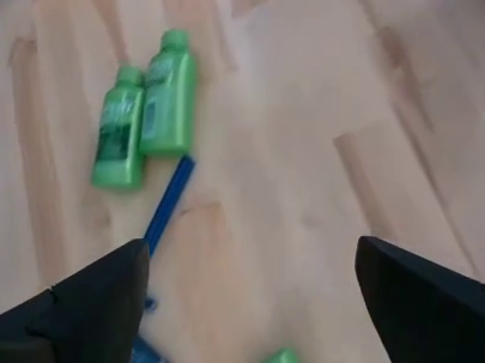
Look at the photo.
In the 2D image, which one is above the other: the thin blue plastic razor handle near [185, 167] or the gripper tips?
the thin blue plastic razor handle near [185, 167]

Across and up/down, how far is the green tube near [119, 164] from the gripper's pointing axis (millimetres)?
87 mm to the left; 24 mm down

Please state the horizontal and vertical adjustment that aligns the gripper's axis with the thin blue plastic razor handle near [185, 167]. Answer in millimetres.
40 mm to the left; 27 mm down

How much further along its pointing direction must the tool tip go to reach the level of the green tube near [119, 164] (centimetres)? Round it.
18 cm

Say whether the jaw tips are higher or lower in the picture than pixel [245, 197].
lower

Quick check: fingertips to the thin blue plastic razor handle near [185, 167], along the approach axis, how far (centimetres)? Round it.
18 cm

